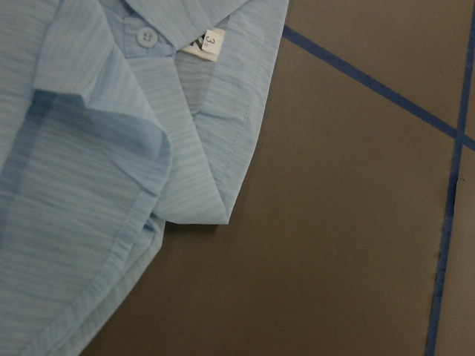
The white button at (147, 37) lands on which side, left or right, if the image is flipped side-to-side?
right

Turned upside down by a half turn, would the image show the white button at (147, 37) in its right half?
yes

